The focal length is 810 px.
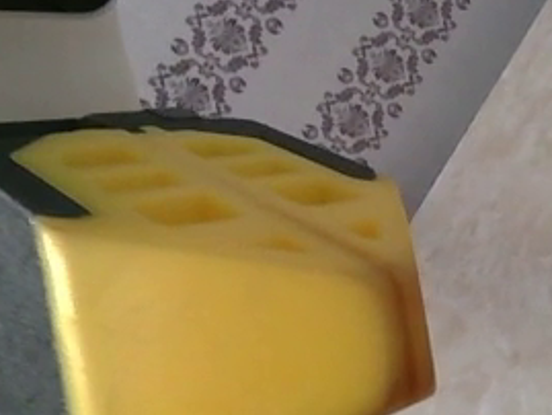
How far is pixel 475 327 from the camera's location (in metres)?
0.508

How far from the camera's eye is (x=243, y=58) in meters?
0.716

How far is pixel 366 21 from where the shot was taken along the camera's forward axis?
2.392 ft

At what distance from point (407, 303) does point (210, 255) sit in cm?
2.1

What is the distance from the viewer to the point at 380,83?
73.9 cm

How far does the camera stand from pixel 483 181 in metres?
0.606

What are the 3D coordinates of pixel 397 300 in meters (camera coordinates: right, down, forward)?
(0.013, 0.010, 0.083)

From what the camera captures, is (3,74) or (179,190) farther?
(3,74)

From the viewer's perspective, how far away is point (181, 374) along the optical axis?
8.5 cm

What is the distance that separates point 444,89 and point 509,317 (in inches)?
12.74

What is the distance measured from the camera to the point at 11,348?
0.102 meters

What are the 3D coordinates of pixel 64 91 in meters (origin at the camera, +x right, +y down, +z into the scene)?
(-0.037, -0.021, 0.154)

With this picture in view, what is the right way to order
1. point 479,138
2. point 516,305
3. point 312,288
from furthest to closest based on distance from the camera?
point 479,138, point 516,305, point 312,288

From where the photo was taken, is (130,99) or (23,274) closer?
(23,274)

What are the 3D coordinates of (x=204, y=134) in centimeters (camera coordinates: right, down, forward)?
(-1.1, -1.1, 13.1)

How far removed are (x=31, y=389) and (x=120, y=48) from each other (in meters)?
0.077

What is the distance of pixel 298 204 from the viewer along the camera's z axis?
10.8cm

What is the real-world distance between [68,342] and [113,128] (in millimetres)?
52

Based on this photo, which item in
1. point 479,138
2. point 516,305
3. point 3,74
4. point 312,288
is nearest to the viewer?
point 312,288

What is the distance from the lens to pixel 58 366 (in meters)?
0.090

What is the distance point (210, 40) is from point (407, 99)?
0.184 metres

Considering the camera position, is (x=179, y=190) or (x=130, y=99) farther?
(x=130, y=99)
